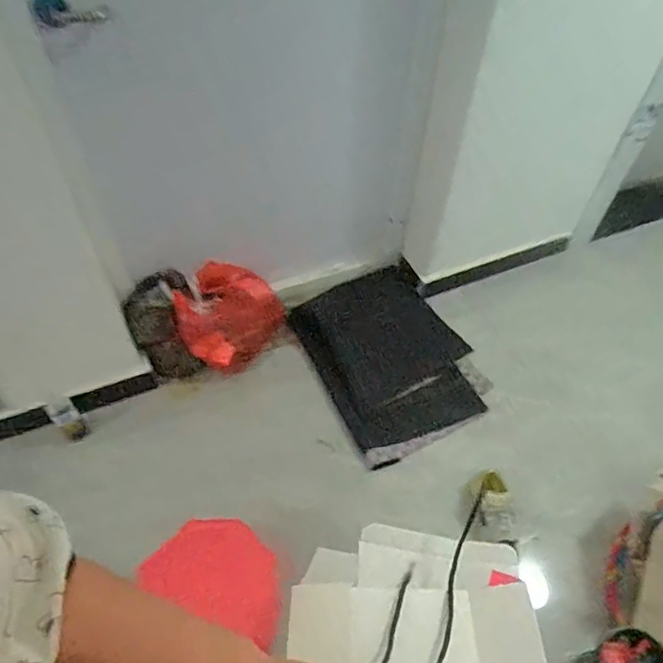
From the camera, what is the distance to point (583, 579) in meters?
1.336

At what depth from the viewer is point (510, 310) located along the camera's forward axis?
6.360ft

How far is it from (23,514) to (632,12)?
1.833 m

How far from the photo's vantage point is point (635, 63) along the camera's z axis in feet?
5.024

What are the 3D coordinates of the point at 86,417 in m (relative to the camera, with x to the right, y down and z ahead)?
(-0.770, 0.270, 1.588)

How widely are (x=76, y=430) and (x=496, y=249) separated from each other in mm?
1638

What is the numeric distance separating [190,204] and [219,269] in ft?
1.035

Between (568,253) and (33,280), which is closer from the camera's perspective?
(33,280)

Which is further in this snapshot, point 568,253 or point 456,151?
point 568,253

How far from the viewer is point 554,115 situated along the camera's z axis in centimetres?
163.1

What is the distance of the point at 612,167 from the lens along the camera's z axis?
72.68 inches

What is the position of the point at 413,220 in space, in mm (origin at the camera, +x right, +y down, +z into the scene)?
(305, -409, 1806)

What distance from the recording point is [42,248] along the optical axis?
4.215 feet

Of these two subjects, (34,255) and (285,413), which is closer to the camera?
(34,255)

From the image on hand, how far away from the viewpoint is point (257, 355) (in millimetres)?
1690

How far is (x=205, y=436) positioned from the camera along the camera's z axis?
5.350ft

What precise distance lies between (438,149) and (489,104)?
19.9cm

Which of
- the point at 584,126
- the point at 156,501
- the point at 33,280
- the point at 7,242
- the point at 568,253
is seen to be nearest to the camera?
the point at 7,242

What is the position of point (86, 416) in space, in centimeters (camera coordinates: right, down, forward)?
(-77.1, 26.8, 159.1)

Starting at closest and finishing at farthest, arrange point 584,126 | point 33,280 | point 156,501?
1. point 33,280
2. point 156,501
3. point 584,126

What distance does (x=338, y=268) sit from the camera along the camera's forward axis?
1.875 m

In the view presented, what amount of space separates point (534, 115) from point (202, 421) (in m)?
1.495

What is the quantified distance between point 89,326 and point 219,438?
53.0 centimetres
